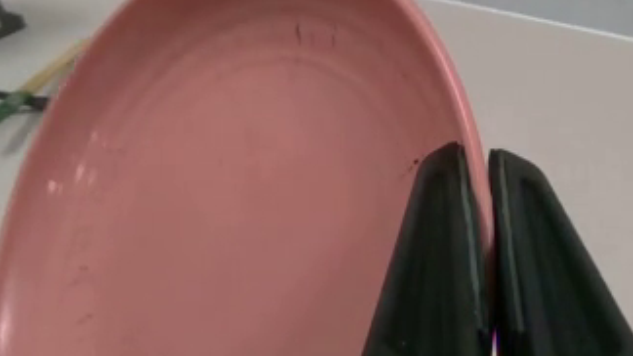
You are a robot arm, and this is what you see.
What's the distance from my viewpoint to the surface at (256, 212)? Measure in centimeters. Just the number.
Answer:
17.5
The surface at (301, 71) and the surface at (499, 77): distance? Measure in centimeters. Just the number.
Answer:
61.3
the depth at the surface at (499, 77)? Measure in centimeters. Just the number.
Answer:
73.4
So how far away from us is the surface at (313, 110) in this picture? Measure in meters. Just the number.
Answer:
0.166
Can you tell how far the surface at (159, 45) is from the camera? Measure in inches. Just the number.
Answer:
7.7
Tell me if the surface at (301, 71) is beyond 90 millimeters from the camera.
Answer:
Yes
